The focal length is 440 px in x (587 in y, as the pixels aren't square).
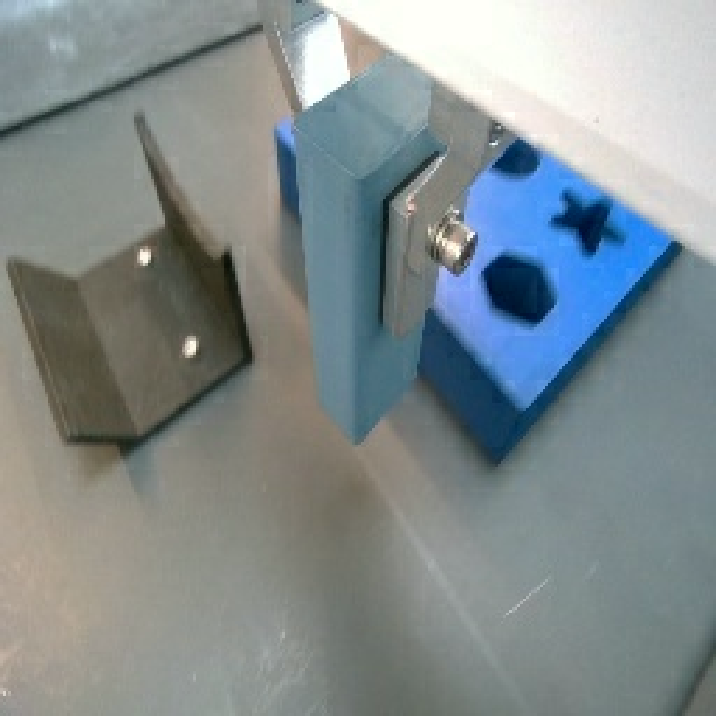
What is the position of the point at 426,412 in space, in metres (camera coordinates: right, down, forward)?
(0.048, 0.026, 0.272)

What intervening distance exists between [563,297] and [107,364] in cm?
27.8

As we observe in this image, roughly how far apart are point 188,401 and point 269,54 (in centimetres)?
32.7

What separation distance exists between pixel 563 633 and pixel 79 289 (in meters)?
0.339

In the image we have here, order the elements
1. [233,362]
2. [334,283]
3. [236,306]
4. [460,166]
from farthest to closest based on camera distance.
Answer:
[233,362]
[236,306]
[334,283]
[460,166]

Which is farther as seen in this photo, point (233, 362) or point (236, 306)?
point (233, 362)

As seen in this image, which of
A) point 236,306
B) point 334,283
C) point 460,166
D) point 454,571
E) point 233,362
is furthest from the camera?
point 233,362

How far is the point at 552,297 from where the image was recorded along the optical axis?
252 mm

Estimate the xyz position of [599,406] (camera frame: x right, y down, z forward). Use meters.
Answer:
(0.159, 0.023, 0.275)

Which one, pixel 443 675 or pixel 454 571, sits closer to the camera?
pixel 443 675

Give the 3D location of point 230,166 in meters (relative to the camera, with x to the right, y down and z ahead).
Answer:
(-0.103, -0.124, 0.376)

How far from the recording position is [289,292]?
0.314 metres

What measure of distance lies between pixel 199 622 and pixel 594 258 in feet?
0.885

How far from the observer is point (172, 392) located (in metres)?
0.267

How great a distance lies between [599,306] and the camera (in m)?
0.246

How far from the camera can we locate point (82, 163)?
1.237 ft

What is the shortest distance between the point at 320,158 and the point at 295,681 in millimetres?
182

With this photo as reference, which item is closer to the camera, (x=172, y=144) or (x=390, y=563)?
(x=390, y=563)

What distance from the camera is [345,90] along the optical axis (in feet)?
0.391

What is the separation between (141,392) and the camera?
0.267m

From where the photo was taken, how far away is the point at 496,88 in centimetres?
6.8

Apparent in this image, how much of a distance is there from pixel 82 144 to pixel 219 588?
1.099 ft

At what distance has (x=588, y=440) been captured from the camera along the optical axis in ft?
0.868
